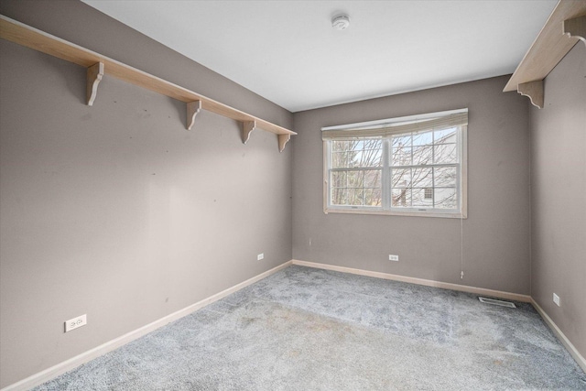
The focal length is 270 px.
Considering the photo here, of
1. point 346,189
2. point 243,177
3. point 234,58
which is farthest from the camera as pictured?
point 346,189

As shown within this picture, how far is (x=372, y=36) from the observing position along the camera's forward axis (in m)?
2.43

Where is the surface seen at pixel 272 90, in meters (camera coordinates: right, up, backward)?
(-0.28, 1.46, -3.72)

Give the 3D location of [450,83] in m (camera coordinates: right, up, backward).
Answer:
(2.03, 1.45, -3.48)

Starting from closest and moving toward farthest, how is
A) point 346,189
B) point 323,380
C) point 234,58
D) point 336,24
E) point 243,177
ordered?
point 323,380 → point 336,24 → point 234,58 → point 243,177 → point 346,189

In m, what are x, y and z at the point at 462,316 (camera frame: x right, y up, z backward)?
(1.72, -1.23, -2.73)

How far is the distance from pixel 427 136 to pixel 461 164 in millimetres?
571

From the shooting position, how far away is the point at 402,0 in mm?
1976

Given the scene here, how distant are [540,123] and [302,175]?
10.00 ft

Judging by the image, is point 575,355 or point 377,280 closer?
point 575,355

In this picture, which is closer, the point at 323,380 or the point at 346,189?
the point at 323,380

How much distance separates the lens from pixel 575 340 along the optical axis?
2027 mm

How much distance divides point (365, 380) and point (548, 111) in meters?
2.91

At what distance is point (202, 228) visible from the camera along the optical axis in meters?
3.00

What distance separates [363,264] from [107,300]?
322 centimetres

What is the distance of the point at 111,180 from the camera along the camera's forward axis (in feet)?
7.15

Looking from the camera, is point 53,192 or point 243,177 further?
point 243,177

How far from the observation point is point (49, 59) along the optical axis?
72.5 inches

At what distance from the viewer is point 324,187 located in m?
4.42

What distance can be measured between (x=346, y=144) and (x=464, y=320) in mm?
2780

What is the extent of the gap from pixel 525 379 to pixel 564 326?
81cm

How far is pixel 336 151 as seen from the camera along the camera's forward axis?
442cm

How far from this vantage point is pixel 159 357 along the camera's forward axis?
6.80 ft
